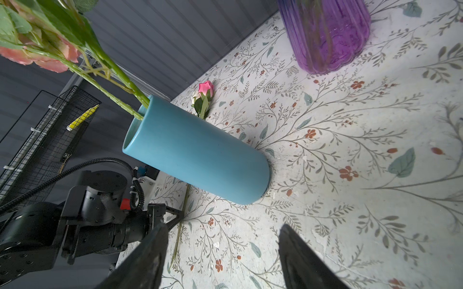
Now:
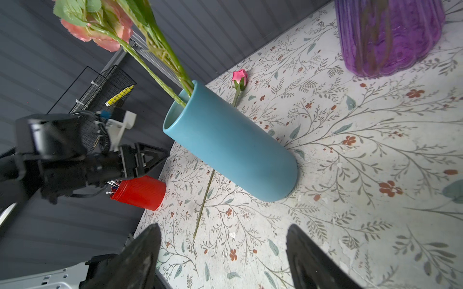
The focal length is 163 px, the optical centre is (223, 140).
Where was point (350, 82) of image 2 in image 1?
[306, 80]
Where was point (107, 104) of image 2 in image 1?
[69, 128]
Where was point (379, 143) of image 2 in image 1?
[335, 133]
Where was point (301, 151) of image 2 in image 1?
[271, 150]
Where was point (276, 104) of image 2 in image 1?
[244, 107]
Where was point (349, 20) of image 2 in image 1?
[293, 25]
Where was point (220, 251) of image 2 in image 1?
[205, 264]
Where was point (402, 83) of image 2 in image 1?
[347, 76]
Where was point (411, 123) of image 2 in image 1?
[357, 111]
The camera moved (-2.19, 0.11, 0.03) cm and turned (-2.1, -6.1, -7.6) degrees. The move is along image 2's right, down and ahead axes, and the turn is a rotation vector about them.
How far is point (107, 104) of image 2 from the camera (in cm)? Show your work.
Match in image 1: (69, 128)
Lens distortion: small
With the camera's turn undone = (69, 128) rotated by (2.1, 6.1, 7.6) degrees = (101, 106)
Disparity in x = 101 - 107 = -6 px, too small to triangulate
Depth: about 54.9 cm
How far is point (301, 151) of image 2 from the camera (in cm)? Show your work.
Match in image 1: (271, 150)
Lens distortion: small
With the camera's turn undone = (271, 150) rotated by (2.1, 6.1, 7.6) degrees = (289, 152)
Disparity in x = 289 - 301 = -12 px
Pixels from centre = 289 - 223 = 66 px
Depth = (focal length * move right - pixels from centre * move ahead) / disparity = (163 * (-2.19) - 66 * 0.03) / (-12) = (-356.97 - 1.98) / (-12) = -358.95 / (-12) = 29.9 cm
